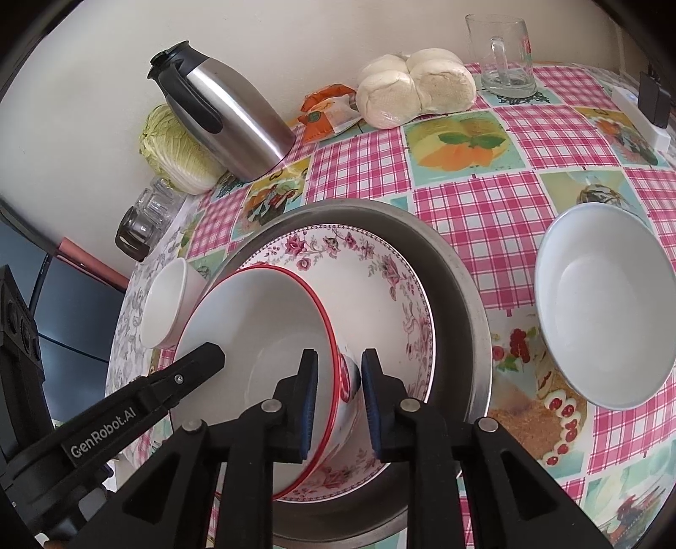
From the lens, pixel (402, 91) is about 22.1 cm away.
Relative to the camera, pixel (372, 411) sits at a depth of 7.9 cm.
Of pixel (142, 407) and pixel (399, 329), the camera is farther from pixel (399, 329).
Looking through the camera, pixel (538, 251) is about 10.3 cm away.
